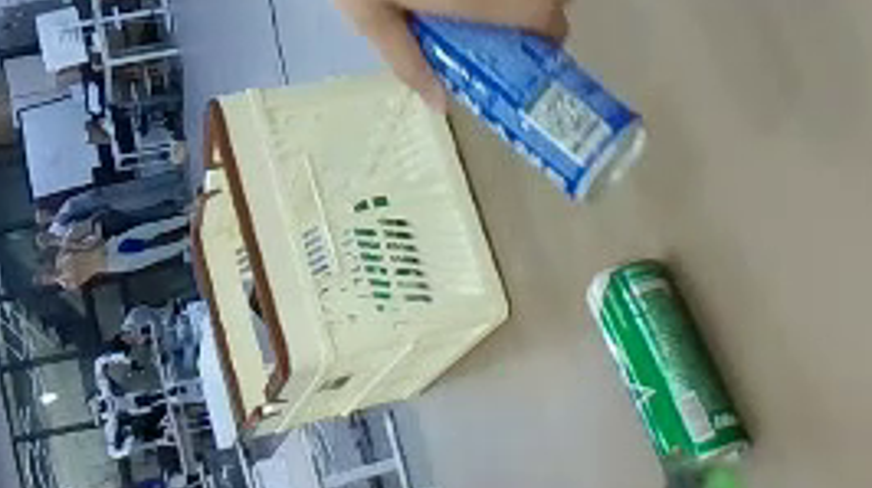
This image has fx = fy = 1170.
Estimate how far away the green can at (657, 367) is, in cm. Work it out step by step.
Physical size ≈ 5.7 cm
Opposite edges: (625, 383), (708, 344)
Apparent size = sqrt((708 - 625)^2 + (383 - 344)^2) = 92 px
Depth = focal length * physical size / apparent size = 1170 * 5.7 / 92 = 72.5 cm
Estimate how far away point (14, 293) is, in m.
4.876
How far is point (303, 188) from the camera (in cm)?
99.4
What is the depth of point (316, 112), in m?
1.021
